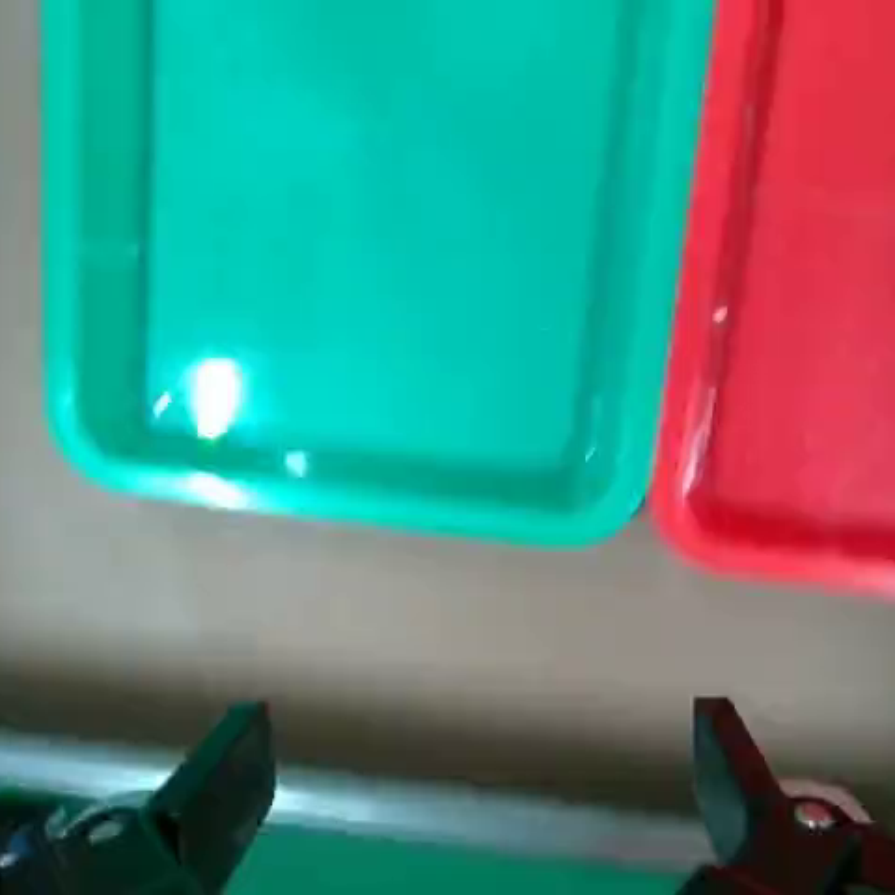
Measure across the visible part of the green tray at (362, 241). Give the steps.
Physical size ≈ 26.5 cm
Edges: (45, 272), (675, 272)
Apparent size = 675 - 45 = 630 px
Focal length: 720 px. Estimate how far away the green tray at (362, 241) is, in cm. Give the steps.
Depth = focal length × physical size / apparent size = 720 × 26.5 / 630 = 30.3 cm
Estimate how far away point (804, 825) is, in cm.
9.3
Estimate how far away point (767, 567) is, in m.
0.303
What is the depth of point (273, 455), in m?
0.332
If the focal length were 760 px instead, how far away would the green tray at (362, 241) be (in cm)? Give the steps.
Depth = focal length × physical size / apparent size = 760 × 26.5 / 630 = 32.0 cm
